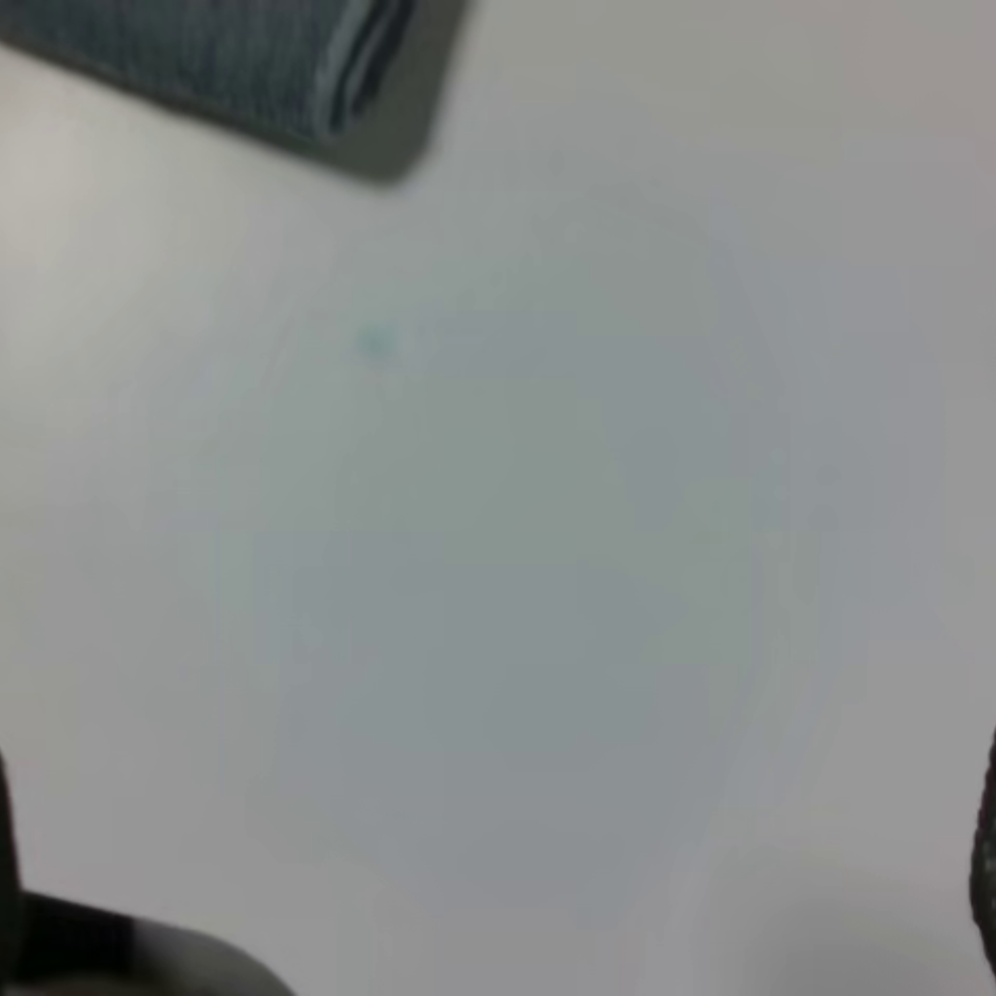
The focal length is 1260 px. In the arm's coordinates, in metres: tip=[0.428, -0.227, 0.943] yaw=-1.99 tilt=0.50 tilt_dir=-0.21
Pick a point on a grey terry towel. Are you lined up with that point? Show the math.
Grey terry towel: at (293, 67)
Going straight down, the gripper lands at: (518, 689)
Gap right in the picture ≈ -0.054 m
Gap up in the picture ≈ 0.151 m
Picture right, in the arm's axes = (cos(yaw), sin(yaw)) = (cos(-1.99), sin(-1.99)) = (-0.407, -0.913)
Picture up, in the arm's axes = (-sin(yaw), cos(yaw)) = (0.913, -0.407)
Move = gap right × picture right + gap up × picture up = -0.054 × (-0.407, -0.913) + 0.151 × (0.913, -0.407) = (0.160, -0.012) m
New position = tip + move = (0.428, -0.227) + (0.160, -0.012) = (0.588, -0.239) m
Length of the move = √(0.160² + (-0.012)²) = 0.160 m
Lined up (within 0.02 m)? 0.160 ≥ 0.02, so no
